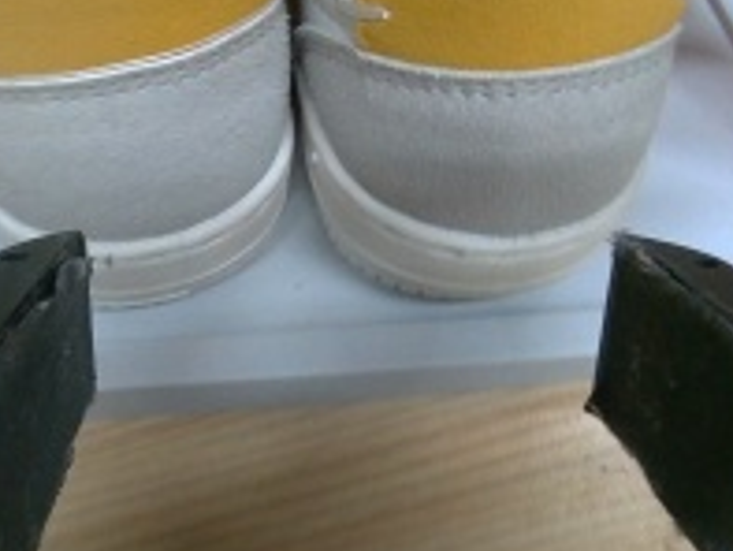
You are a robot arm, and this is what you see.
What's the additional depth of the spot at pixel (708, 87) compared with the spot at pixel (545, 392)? 1.3 inches
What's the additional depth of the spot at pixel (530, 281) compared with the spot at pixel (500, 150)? 1.0 inches
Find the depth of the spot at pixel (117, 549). 5.2 inches
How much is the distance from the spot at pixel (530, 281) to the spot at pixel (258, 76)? 2.4 inches
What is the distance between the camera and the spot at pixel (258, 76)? 4.6 inches
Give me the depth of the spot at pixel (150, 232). 5.0 inches
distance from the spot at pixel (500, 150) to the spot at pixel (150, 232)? 2.2 inches
